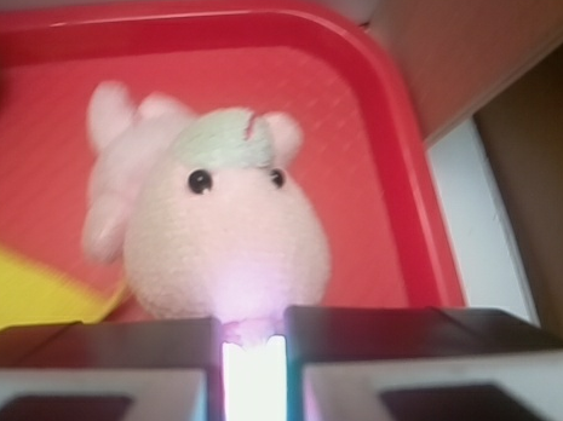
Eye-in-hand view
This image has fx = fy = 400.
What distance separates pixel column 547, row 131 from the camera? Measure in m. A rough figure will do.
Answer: 0.17 m.
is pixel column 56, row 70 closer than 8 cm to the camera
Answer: No.
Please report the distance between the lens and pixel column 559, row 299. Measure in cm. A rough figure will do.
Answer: 18 cm.
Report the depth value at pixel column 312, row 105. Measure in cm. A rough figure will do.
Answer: 19 cm.
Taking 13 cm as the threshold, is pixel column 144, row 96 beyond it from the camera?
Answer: Yes.
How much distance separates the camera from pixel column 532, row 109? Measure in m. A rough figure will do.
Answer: 0.18 m.
